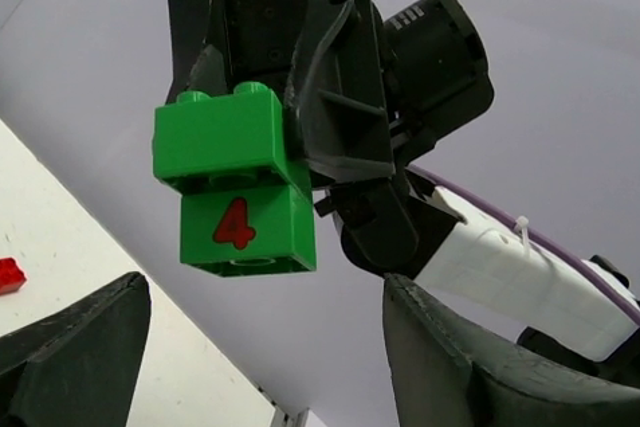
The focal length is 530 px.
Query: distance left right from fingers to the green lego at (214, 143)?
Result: Looks like 1.2 centimetres to the left.
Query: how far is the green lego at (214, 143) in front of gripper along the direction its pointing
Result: 1.6 centimetres more.
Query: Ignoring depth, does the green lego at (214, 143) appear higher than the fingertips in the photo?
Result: Yes.
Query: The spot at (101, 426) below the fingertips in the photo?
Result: Yes.
